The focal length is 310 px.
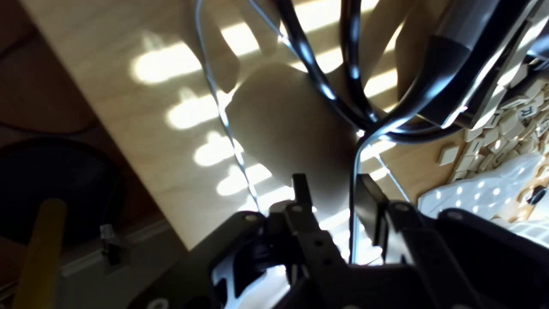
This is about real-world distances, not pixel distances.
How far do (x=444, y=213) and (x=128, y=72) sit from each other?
0.147 m

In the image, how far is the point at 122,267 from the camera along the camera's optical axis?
3.201ft

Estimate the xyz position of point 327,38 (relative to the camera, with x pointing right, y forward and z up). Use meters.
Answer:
(0.029, 0.178, 0.067)

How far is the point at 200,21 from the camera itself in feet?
0.476

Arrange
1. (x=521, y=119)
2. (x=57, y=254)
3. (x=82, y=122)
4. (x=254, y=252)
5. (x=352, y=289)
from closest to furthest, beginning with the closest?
1. (x=352, y=289)
2. (x=254, y=252)
3. (x=521, y=119)
4. (x=57, y=254)
5. (x=82, y=122)

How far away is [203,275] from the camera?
0.090 metres

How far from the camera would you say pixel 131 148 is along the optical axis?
0.531 ft

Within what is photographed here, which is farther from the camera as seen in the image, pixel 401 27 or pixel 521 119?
pixel 521 119

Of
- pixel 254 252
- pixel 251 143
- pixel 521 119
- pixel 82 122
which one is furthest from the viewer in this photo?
pixel 82 122

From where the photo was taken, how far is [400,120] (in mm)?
184

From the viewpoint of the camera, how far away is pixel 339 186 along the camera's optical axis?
0.819ft

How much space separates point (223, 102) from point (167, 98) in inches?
1.14

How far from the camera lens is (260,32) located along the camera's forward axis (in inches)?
6.28

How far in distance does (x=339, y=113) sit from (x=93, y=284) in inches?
40.85

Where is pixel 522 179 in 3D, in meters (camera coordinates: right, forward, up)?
(0.284, 0.365, -0.026)

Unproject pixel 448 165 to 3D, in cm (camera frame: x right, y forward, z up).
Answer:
(16.7, 30.7, -0.9)

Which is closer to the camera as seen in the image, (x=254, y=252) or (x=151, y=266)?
(x=254, y=252)

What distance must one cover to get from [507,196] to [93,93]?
17.10 inches

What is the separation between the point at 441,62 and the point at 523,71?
15.5 centimetres

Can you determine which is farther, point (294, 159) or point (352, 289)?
point (294, 159)

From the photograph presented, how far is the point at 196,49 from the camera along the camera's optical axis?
151mm

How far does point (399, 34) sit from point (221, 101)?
0.120 meters

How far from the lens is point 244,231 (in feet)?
0.366
